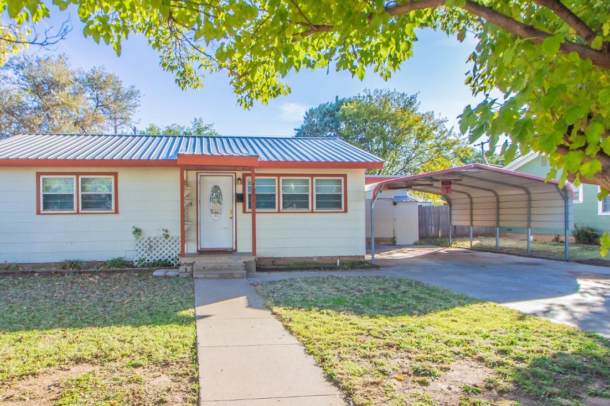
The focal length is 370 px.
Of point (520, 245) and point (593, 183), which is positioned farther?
point (520, 245)

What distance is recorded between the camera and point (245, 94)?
4.81m

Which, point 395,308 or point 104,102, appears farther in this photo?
point 104,102

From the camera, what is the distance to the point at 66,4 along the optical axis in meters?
2.91

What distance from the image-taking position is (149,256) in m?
9.68

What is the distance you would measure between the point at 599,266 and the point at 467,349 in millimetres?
9094

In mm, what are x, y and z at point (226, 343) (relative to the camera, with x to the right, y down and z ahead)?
(-911, 1614, 4204)

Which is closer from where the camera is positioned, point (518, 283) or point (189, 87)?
point (189, 87)

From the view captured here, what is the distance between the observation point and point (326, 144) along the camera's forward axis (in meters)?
12.7

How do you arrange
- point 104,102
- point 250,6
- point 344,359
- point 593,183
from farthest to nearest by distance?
point 104,102
point 344,359
point 250,6
point 593,183

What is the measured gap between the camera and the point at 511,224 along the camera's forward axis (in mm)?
14557

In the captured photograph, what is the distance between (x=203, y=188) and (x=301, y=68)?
654cm

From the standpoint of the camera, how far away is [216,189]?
10196 mm

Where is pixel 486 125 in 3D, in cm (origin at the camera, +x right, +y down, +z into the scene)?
(79, -34, 176)

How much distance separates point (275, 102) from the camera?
5.50 m

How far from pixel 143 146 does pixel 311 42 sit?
846cm

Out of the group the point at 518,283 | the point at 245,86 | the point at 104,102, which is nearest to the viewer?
the point at 245,86

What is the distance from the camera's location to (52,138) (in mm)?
11138

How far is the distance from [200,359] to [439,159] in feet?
81.7

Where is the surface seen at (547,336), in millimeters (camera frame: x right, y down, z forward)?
(2883, 1612, 4874)

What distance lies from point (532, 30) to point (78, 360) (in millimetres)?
4541

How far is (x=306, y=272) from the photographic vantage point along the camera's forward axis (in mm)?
9533

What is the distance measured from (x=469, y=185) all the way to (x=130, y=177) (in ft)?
38.1
